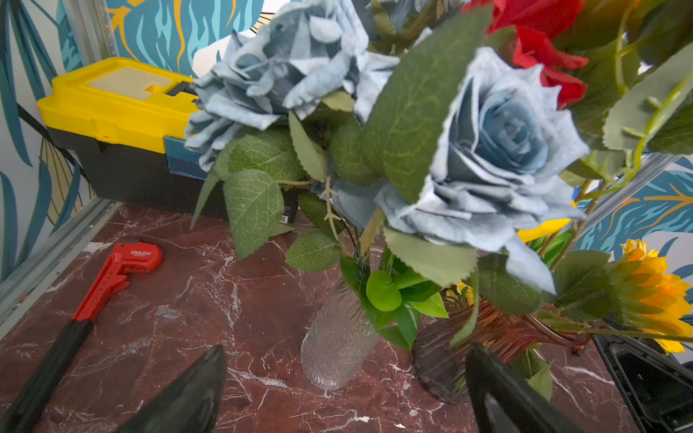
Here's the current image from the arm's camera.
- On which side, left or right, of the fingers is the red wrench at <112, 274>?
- Left
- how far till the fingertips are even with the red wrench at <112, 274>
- About 19.5 cm
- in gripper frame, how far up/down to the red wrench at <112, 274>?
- Down 12.5 cm
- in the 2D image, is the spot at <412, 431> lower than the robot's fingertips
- Yes
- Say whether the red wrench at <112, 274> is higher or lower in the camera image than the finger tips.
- Higher
